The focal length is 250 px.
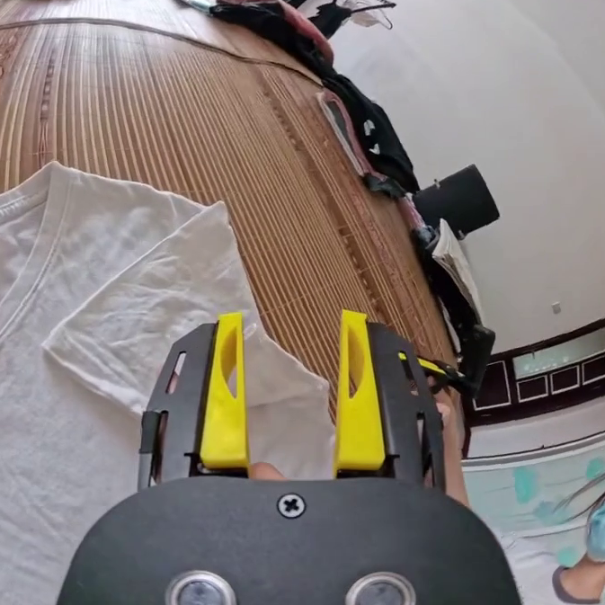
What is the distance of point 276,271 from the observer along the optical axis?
0.30m

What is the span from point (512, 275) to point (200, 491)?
2.87m

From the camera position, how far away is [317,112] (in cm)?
51.3

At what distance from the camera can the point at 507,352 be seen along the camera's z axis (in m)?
2.37

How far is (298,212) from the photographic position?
37.4 cm

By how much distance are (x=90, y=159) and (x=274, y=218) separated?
228 mm

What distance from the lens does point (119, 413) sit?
0.14 m

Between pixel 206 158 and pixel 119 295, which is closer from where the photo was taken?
pixel 119 295

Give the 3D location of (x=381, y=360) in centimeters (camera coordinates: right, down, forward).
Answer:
(3.0, 2.1, 9.2)

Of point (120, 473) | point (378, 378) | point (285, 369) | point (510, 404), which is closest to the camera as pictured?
point (378, 378)

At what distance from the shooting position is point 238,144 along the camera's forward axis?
318mm

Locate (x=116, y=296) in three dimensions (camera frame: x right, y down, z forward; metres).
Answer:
(-0.139, -0.006, 0.159)

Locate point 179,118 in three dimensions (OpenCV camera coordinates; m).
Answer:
(-0.154, -0.237, 0.250)

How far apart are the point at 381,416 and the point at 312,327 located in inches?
9.60

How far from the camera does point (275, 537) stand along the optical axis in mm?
37

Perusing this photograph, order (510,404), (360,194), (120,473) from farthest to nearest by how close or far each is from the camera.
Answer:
(510,404) > (360,194) > (120,473)

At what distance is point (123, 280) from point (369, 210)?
18.81 inches

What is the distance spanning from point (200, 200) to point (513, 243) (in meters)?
2.71

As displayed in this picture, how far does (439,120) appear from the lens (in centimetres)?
179.5

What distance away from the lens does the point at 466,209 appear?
1614mm

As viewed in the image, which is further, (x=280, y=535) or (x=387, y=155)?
(x=387, y=155)

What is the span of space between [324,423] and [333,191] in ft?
1.29

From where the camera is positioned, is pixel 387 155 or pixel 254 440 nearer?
pixel 254 440
